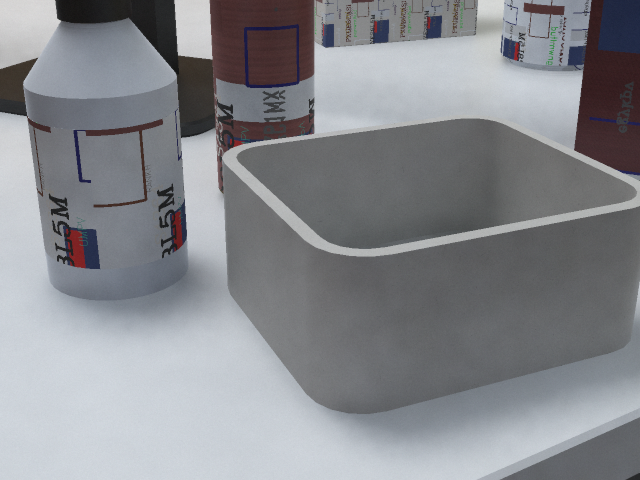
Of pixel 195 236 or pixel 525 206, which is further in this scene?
pixel 195 236

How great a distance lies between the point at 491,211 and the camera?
0.45 metres

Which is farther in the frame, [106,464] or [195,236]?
[195,236]

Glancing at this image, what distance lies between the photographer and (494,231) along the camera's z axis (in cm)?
31.8

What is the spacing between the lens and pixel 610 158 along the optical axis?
0.54 metres

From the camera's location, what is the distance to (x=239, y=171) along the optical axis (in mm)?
372

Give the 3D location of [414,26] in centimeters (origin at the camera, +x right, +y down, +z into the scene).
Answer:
(8.8, -19.9, 87.1)

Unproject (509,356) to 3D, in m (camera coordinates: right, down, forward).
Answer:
(0.069, 0.042, 0.340)

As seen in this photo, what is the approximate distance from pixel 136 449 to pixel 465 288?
0.12 m

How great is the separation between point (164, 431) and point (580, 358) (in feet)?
0.52

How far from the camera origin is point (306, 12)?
465 millimetres

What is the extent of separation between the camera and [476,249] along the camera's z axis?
314mm

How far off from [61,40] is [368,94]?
0.36m

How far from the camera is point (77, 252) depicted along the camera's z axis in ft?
1.29

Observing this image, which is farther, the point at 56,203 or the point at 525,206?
the point at 525,206

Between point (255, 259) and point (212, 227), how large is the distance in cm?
11.4

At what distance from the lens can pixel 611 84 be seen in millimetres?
520
